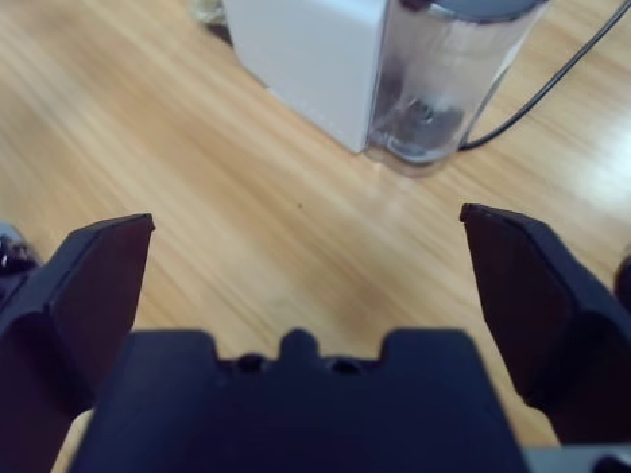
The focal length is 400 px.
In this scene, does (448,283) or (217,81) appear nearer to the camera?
(448,283)

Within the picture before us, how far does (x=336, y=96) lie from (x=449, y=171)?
4.95 inches

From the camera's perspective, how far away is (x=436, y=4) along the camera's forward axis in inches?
8.62

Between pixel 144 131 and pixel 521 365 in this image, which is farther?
pixel 144 131

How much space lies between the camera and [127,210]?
1.181 feet

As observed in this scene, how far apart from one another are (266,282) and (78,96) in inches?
11.57

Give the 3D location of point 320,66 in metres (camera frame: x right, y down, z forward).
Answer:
(0.004, -0.134, 0.317)

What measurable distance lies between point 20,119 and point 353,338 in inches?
15.97

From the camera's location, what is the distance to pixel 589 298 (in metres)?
0.076

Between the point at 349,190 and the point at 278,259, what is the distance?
0.091 m

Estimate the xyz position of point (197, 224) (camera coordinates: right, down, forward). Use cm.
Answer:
(-10.6, -1.1, 35.3)

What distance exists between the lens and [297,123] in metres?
0.396

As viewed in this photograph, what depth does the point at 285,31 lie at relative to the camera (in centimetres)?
31.8

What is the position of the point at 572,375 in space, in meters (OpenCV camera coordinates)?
(0.050, 0.027, 0.080)

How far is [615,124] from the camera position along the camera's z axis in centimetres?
38.8

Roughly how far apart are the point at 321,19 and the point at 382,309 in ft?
0.714

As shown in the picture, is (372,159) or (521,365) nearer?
(521,365)

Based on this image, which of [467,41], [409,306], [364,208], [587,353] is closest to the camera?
[587,353]

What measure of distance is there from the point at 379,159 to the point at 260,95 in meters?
0.143

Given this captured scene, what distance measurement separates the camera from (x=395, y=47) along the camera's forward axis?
0.846 feet

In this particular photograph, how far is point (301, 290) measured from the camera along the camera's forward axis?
0.328 m

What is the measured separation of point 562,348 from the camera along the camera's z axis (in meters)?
0.079

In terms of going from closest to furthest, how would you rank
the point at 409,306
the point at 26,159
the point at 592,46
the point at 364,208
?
the point at 409,306, the point at 364,208, the point at 26,159, the point at 592,46
